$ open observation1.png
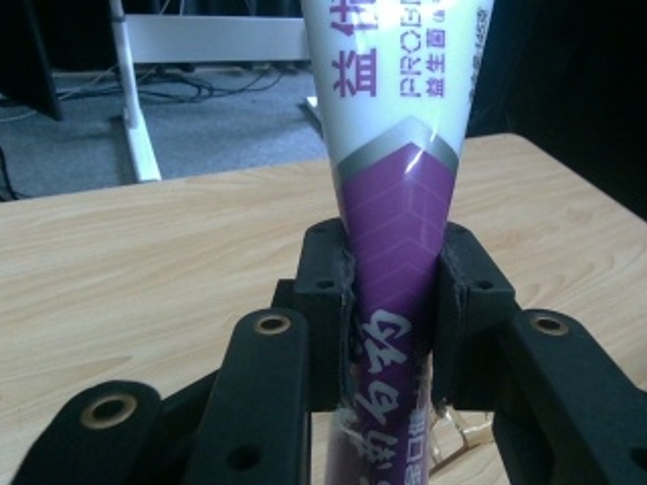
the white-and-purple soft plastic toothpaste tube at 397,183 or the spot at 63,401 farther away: spot at 63,401
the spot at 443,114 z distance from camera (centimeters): 7.9
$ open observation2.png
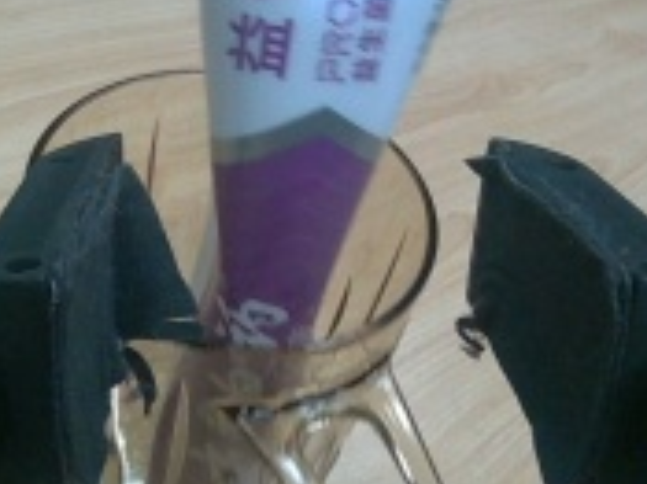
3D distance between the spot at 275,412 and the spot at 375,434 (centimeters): 2.0
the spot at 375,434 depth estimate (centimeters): 14.5
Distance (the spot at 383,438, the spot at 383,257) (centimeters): 4.5
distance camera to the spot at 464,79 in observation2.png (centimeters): 38.9
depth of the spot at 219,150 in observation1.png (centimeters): 158.6
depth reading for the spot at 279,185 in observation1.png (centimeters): 46.3
